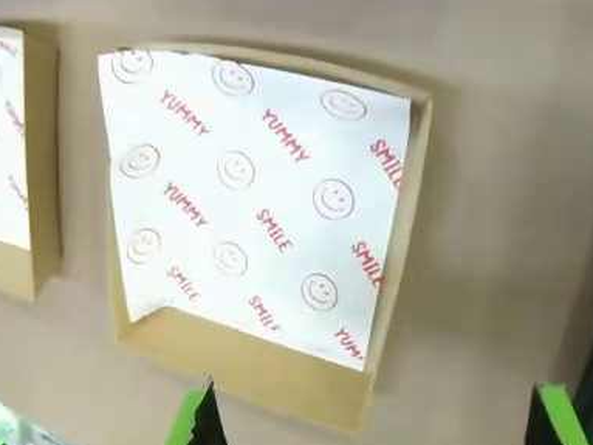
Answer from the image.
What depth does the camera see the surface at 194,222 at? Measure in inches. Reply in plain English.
From the lens, the surface at 194,222 is about 10.3 inches away.
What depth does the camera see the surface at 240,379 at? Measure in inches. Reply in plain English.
From the lens, the surface at 240,379 is about 10.1 inches away.
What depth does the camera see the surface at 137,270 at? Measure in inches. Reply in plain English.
From the lens, the surface at 137,270 is about 10.4 inches away.
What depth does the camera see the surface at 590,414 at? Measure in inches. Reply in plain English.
From the lens, the surface at 590,414 is about 8.1 inches away.
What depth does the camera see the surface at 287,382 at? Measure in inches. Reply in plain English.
From the lens, the surface at 287,382 is about 9.9 inches away.
